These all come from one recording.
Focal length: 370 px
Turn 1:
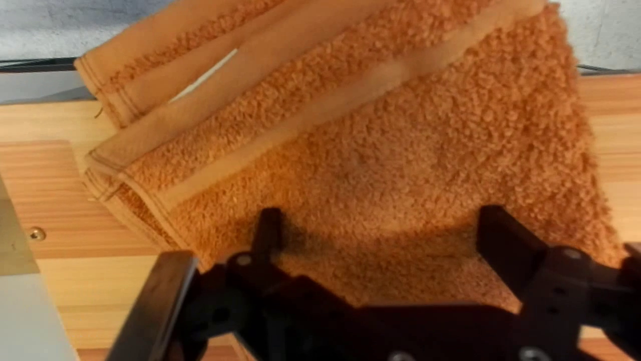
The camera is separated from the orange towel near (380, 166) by 14.9 centimeters.
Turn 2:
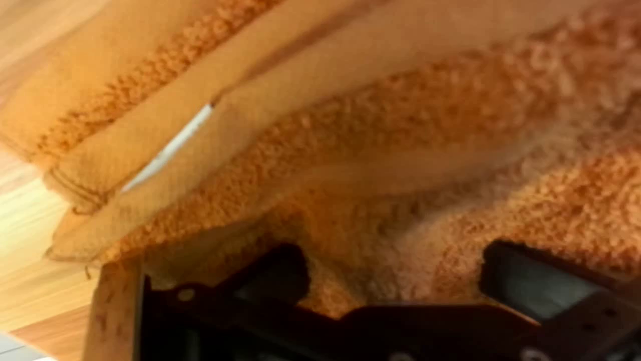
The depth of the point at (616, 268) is 11.6 centimeters.
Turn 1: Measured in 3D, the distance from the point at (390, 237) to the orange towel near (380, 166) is 3.2 centimeters.
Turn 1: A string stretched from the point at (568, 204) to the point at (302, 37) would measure 12.4 centimeters.
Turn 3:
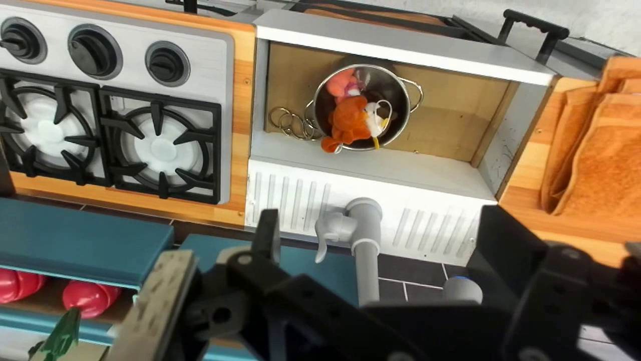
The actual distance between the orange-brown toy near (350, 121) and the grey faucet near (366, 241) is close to 14.6 centimeters.
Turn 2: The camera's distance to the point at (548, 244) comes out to 11.4 centimeters.
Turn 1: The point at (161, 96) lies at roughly 15.1 centimeters from the camera.
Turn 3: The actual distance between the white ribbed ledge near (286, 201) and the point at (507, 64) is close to 31.1 centimeters.
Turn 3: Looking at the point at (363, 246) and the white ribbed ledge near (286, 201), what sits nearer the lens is the point at (363, 246).
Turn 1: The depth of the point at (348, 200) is 15.3 centimeters.
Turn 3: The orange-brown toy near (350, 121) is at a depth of 44.7 centimeters.
